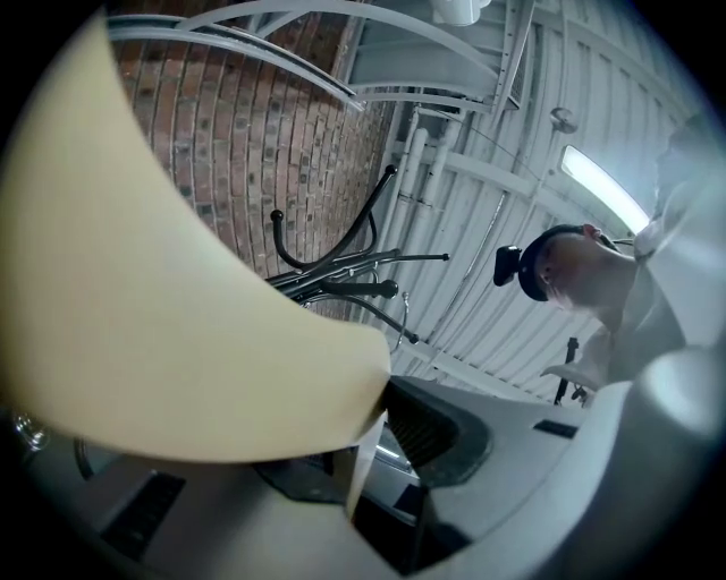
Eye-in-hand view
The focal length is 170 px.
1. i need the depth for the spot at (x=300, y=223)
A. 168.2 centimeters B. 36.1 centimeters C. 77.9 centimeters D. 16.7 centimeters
C. 77.9 centimeters
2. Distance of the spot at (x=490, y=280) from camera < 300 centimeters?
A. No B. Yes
B. Yes
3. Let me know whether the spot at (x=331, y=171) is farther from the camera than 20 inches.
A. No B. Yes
B. Yes
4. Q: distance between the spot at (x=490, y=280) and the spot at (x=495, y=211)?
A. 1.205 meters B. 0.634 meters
B. 0.634 meters
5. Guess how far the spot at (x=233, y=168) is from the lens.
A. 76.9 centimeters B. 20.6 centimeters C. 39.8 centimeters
C. 39.8 centimeters
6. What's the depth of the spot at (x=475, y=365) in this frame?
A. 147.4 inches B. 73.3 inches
B. 73.3 inches
